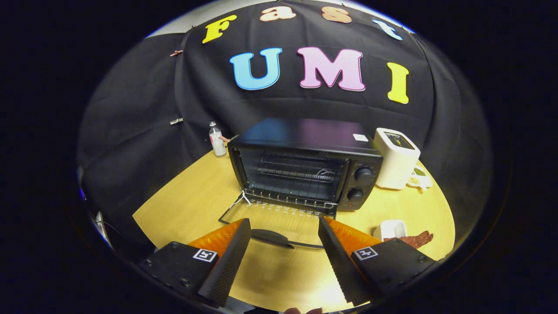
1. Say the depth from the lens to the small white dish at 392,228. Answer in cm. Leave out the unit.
22.3
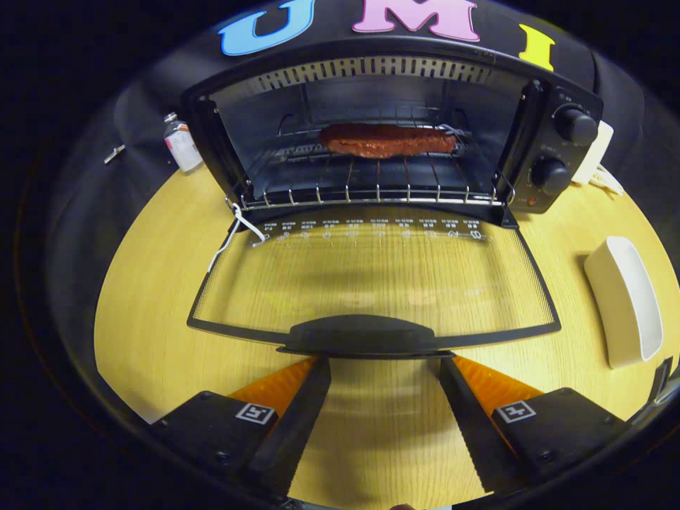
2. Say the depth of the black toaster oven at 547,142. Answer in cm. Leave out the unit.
10.3
